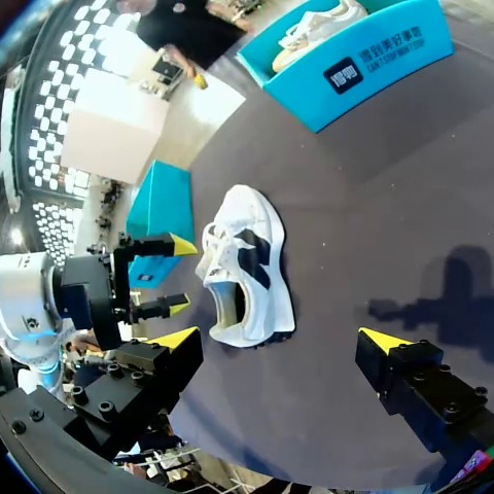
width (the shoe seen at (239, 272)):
135 millimeters
